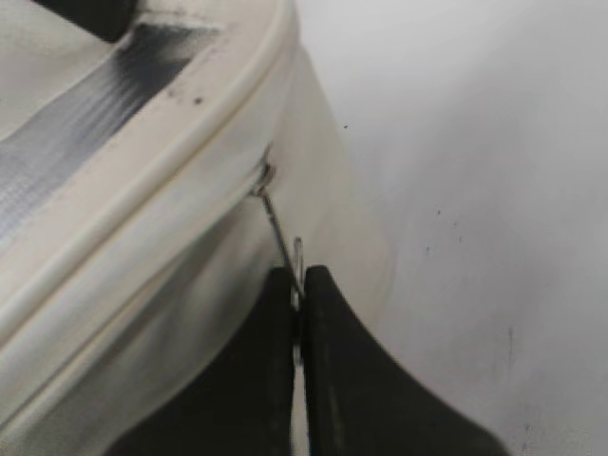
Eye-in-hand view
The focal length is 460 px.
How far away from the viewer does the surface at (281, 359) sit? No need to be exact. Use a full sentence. Relative to the camera, the surface at (281, 359) sits at a depth of 0.08 metres.
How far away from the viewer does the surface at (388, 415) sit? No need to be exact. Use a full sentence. Relative to the camera, the surface at (388, 415) sits at a depth of 0.06 metres.
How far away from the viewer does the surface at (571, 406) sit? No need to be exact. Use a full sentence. Relative to the camera, the surface at (571, 406) sits at a depth of 0.16 metres.
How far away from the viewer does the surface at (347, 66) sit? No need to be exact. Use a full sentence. Relative to the camera, the surface at (347, 66) sits at a depth of 0.27 metres.
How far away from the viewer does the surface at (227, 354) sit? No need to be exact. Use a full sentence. Relative to the camera, the surface at (227, 354) sits at a depth of 0.08 metres.
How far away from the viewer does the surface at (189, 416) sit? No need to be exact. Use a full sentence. Relative to the camera, the surface at (189, 416) sits at a depth of 0.06 metres.
